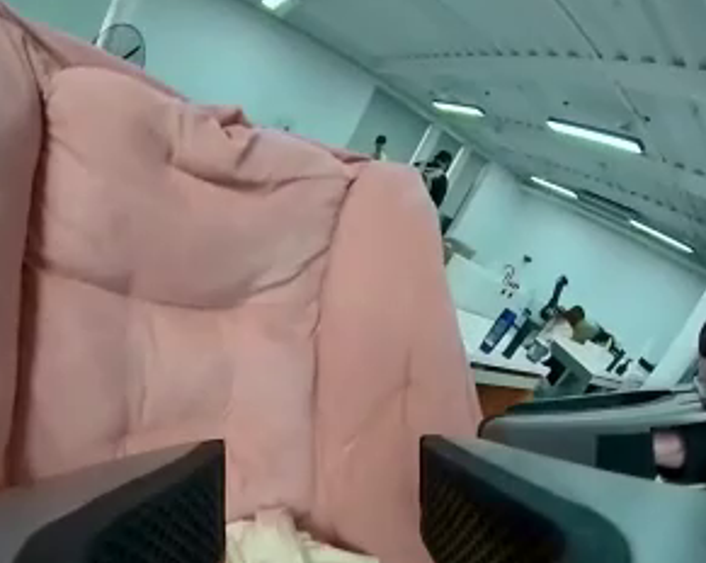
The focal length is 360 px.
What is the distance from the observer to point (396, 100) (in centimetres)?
545.8

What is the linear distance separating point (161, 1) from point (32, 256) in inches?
222.12

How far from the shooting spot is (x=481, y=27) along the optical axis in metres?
3.184

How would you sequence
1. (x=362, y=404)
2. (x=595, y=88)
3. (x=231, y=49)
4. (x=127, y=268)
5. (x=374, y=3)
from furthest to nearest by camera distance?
1. (x=231, y=49)
2. (x=374, y=3)
3. (x=595, y=88)
4. (x=362, y=404)
5. (x=127, y=268)

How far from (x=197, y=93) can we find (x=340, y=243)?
5.249 metres

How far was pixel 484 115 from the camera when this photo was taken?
5067 mm

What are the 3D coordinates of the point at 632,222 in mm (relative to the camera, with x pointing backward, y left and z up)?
(-4785, -4179, 847)

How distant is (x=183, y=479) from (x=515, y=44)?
14.196 ft

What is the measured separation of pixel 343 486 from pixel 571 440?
376mm

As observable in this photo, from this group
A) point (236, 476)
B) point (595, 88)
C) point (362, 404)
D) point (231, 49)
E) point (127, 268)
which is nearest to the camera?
point (127, 268)

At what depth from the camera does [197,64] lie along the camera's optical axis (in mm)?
4361

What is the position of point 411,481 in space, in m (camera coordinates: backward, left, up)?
(-0.416, -0.073, -0.243)

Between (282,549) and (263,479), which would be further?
(263,479)

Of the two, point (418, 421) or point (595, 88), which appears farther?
point (595, 88)

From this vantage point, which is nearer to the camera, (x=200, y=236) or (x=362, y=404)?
(x=200, y=236)

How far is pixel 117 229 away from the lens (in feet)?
0.987

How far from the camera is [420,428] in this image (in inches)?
17.39

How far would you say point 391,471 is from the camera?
16.94 inches

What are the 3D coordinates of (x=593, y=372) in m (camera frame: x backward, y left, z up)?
(-2.266, -1.641, -0.626)

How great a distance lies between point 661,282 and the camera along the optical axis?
4.537m

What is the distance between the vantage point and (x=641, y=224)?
4695 millimetres

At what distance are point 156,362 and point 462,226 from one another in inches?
236.52

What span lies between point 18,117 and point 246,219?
0.240 m
